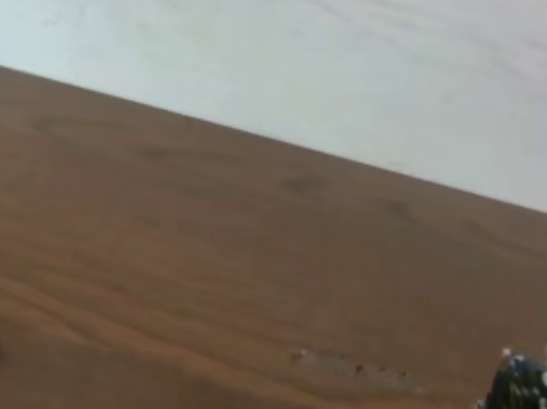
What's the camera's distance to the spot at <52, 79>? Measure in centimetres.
60.3 cm
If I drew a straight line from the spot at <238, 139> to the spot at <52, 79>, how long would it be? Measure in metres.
0.211 m
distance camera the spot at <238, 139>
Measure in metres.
0.593 m
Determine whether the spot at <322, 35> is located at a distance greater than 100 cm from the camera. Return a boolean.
false
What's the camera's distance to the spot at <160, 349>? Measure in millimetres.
331 mm
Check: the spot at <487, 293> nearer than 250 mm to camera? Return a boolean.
false
